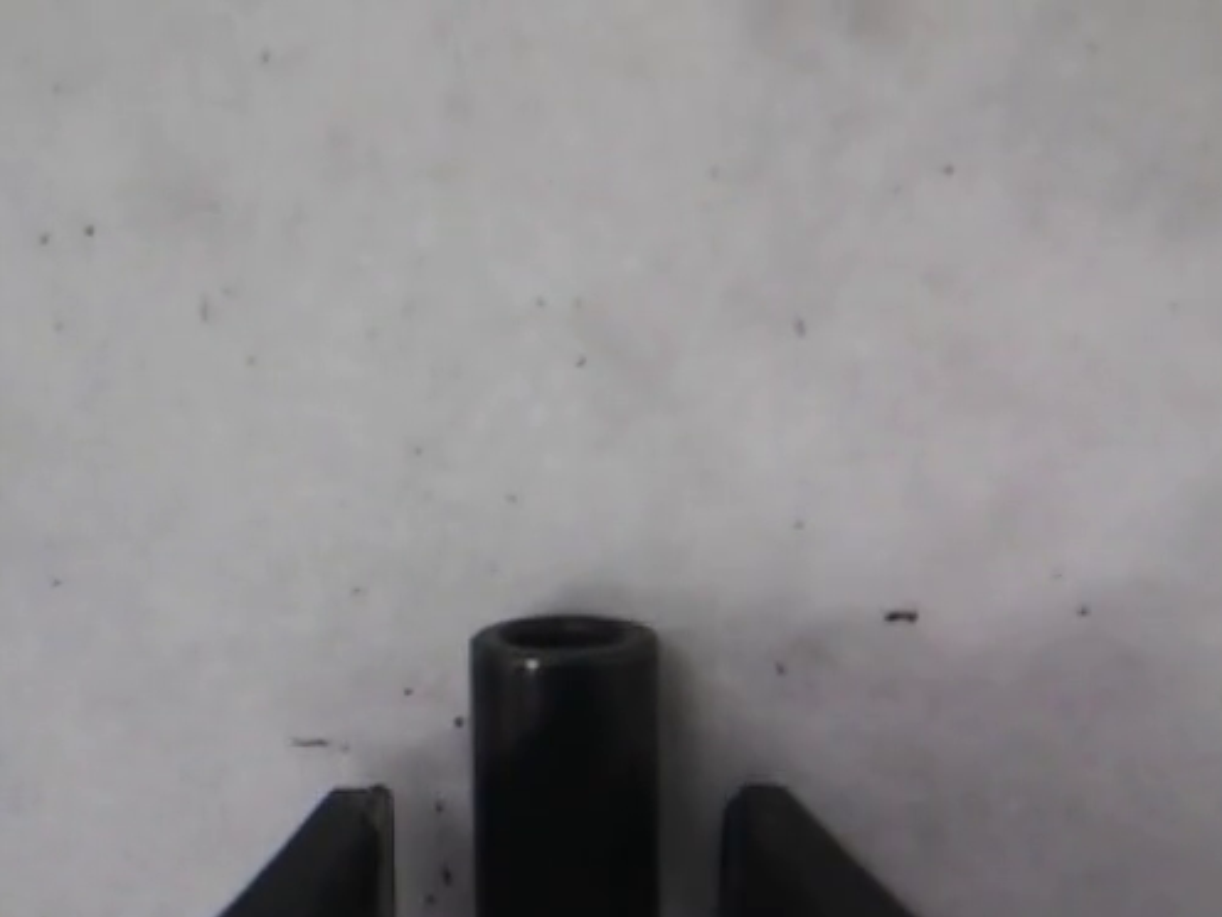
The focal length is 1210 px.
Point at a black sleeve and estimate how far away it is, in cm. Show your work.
Location: (567, 817)
Edge pixels: (474, 817), (659, 817)
Size in the image = 659 − 474 = 185 px
Actual size ≈ 1.7 cm
Depth = focal length × actual size / size in the image = 1210 × 1.7 / 185 = 11.1 cm
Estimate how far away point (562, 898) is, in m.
0.108
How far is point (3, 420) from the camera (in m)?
0.127
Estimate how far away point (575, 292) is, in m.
0.113
